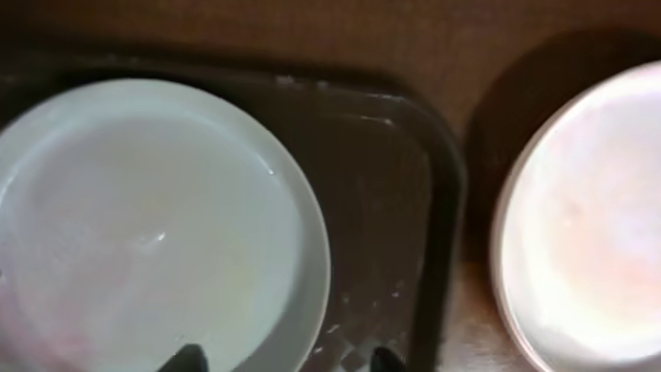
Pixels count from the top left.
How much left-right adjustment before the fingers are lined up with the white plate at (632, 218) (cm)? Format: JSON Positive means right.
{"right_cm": 20.5}
